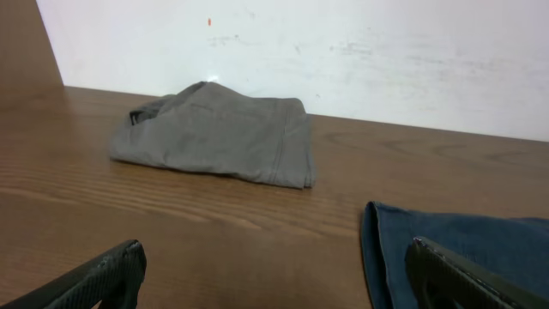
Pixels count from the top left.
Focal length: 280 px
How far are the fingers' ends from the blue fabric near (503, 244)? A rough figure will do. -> About 34 centimeters.
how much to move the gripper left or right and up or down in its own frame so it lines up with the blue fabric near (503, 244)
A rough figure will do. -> Right by 25 centimeters / down by 15 centimeters.
